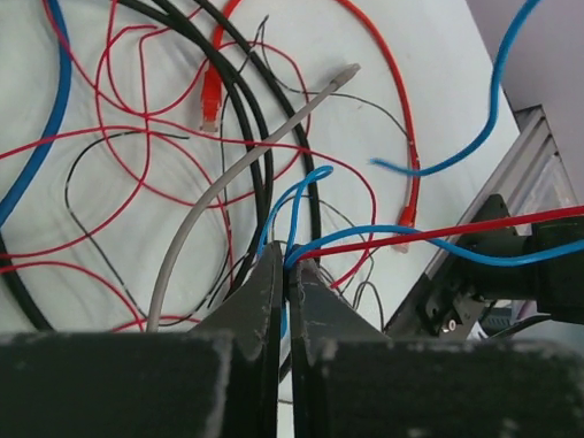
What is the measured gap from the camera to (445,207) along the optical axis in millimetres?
461

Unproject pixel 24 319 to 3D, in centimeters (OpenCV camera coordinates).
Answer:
(-13.0, 4.8, 21.8)

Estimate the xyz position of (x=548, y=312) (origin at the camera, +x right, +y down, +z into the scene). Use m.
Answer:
(0.220, 0.080, 0.385)

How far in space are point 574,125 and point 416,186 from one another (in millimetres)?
365

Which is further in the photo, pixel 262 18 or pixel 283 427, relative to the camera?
pixel 262 18

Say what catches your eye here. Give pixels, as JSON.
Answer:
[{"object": "blue wire", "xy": [402, 229]}]

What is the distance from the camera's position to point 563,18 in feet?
1.83

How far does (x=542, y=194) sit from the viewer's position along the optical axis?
1.980 ft

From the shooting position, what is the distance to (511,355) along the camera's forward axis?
34 mm

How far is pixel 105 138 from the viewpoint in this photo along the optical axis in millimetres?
247

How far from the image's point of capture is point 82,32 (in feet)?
0.81

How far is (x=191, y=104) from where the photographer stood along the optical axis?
11.24 inches

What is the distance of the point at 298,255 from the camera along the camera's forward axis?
0.424ft

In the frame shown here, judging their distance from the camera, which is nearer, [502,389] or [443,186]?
[502,389]

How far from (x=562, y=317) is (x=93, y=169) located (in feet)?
1.23

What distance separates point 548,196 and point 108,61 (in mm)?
592

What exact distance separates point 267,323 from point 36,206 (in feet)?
0.62

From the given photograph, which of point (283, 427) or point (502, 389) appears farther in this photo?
point (283, 427)
